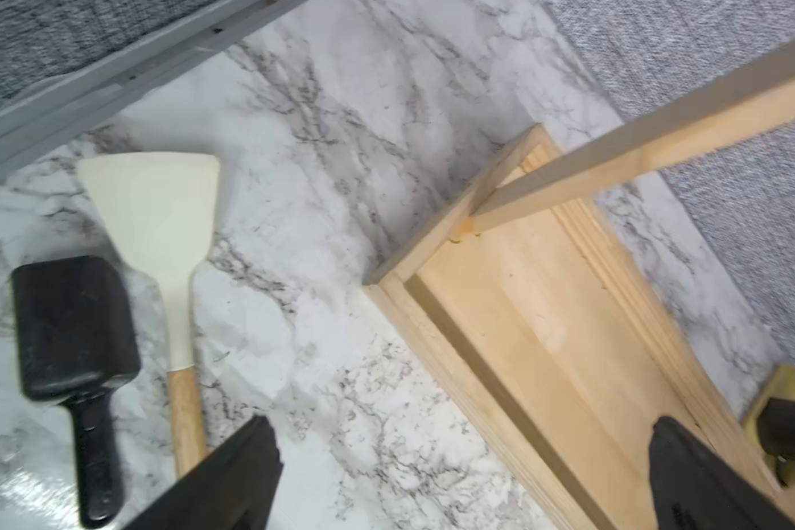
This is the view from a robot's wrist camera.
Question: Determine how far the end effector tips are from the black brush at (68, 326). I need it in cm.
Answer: 25.2

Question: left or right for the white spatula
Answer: left

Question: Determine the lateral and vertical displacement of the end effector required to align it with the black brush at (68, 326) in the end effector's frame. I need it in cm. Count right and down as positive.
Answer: (-22.0, 6.2)

